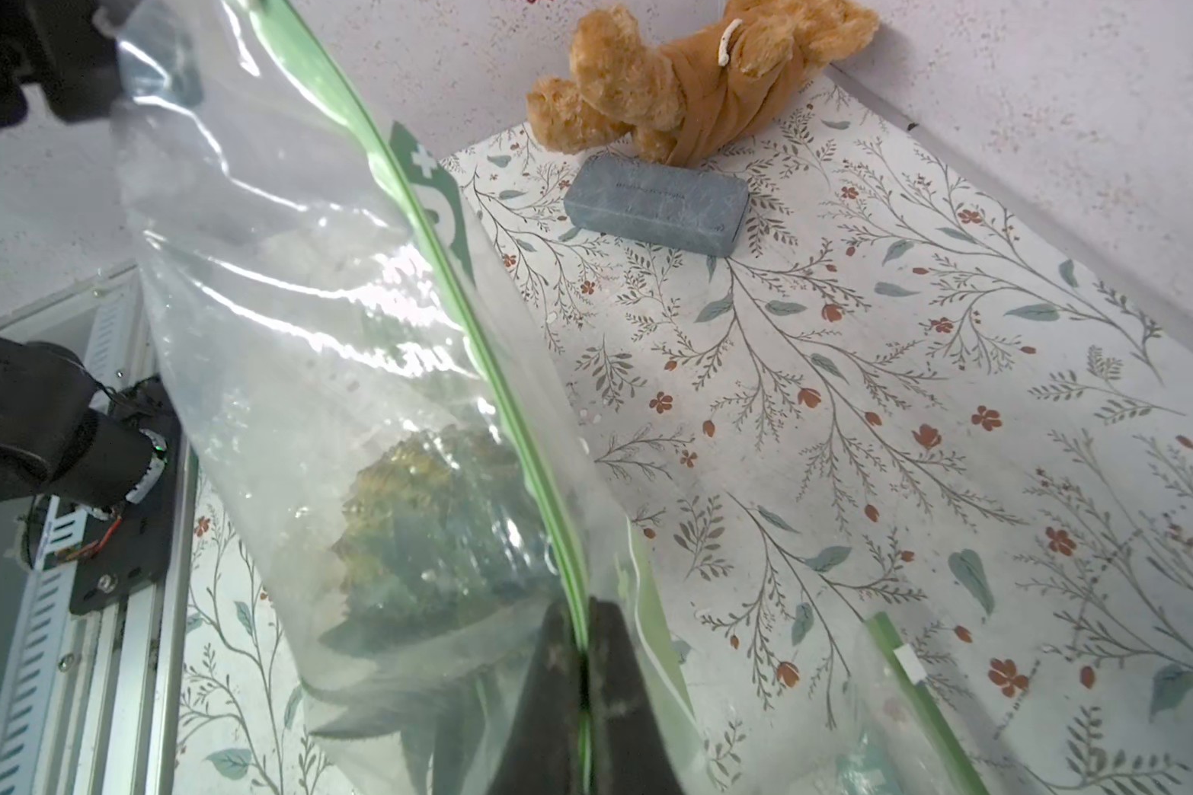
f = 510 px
Query: If a text caption were centered exactly between the green zipper strip at (887, 636) and the grey block at (632, 198), on which side of the caption would the grey block at (632, 198) be: left or right?
a) right b) left
Result: b) left
Query: In a NumPy image array indexed as img[row, col] with row 0 at the top, is the row index of the green zipper strip at (887, 636) smaller than that of the brown teddy bear at (698, 90)?
a) no b) yes
Result: a) no
Query: Turn the image a quarter turn anticlockwise: which of the green zipper strip at (887, 636) or the brown teddy bear at (698, 90) is then nearer the right-hand edge?
a) the brown teddy bear b) the green zipper strip
Result: b) the green zipper strip
Query: If the wrist camera were rolled a half turn about its viewing axis before the shot, which side of the grey block at (632, 198) would the green zipper strip at (887, 636) appear on, right or left?
a) right b) left
Result: b) left
